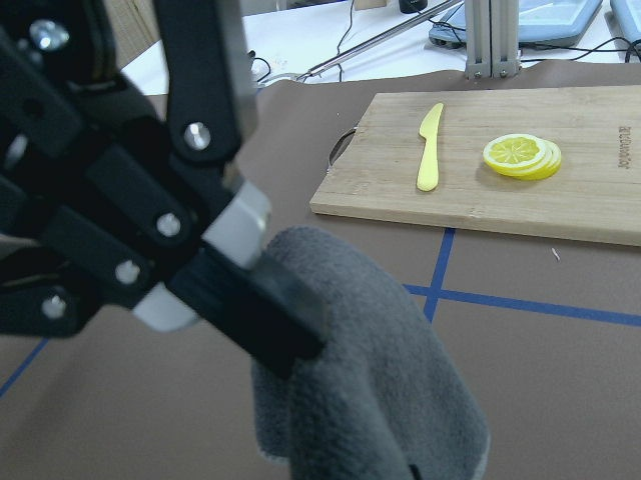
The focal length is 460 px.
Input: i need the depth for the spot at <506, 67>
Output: 0.618 m.
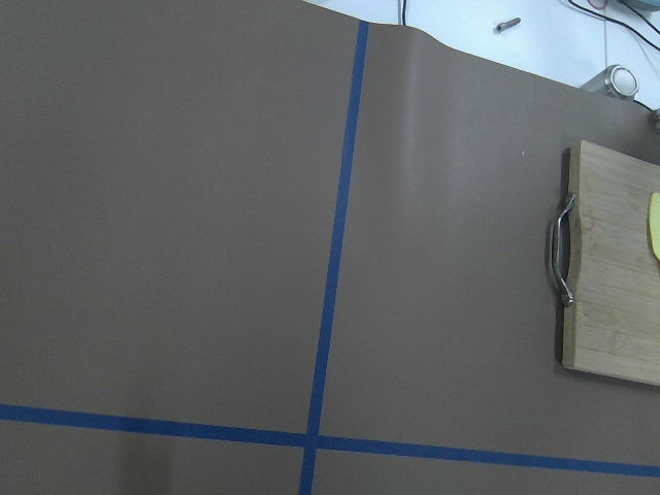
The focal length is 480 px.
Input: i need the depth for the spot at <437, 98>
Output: 0.483 m.
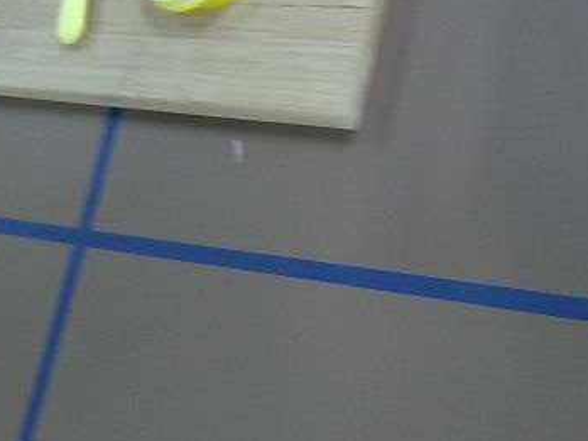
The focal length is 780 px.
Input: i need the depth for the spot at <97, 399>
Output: 0.444 m.
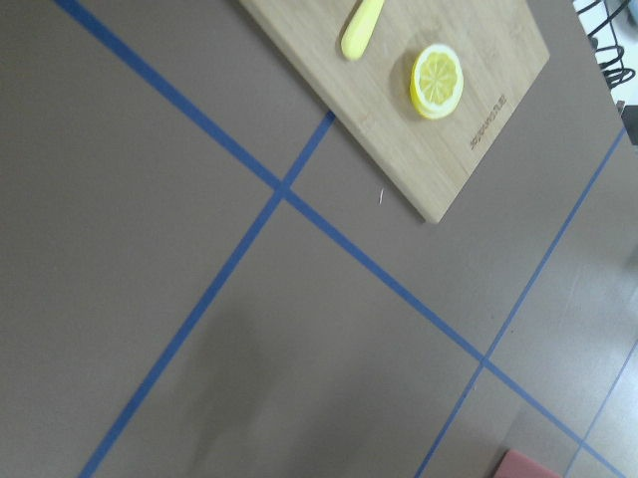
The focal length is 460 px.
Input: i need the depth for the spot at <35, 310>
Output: 0.324 m.
